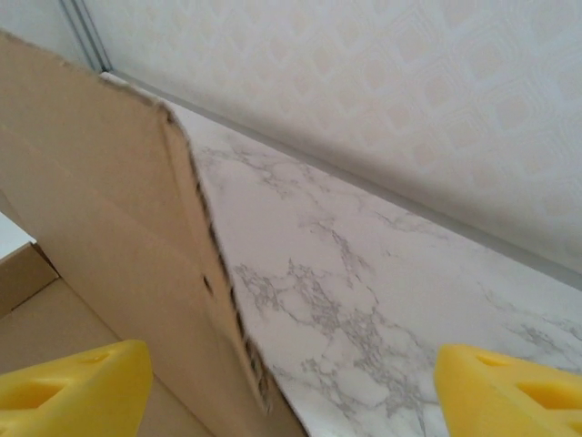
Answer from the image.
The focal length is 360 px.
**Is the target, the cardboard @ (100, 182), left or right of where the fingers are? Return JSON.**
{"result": "left"}

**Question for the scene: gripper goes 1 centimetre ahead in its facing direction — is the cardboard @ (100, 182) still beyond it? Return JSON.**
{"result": true}

